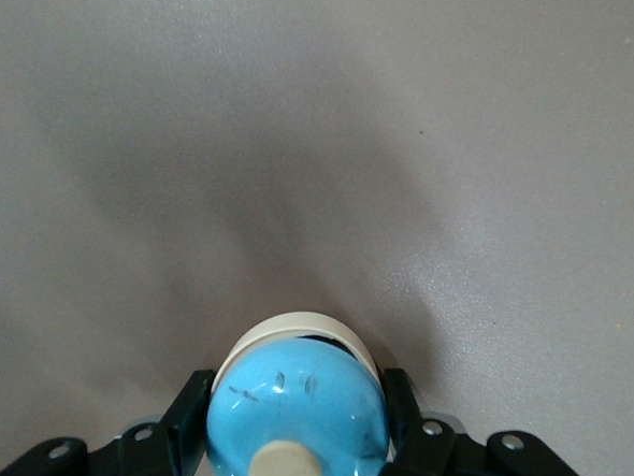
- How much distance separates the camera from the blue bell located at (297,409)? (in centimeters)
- I'd say 11.4 centimeters.
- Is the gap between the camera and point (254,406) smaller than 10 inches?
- yep
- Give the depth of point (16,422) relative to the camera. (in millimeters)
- Roughly 159 millimeters.
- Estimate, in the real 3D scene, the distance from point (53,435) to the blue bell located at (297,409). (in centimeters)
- Best guess: 10.8 centimeters.
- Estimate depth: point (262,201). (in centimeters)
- The depth is 14.7 centimeters.
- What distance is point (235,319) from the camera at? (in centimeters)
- I'd say 15.1 centimeters.
